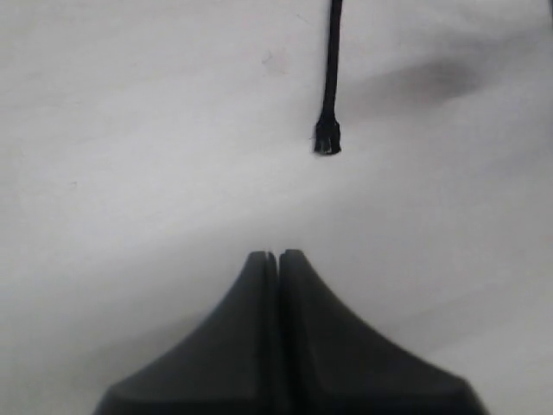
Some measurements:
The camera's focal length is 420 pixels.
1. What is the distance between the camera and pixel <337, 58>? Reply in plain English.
Close to 268 millimeters.
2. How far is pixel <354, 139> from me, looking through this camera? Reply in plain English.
I'd say 266 millimeters.
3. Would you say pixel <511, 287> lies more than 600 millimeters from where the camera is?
No.
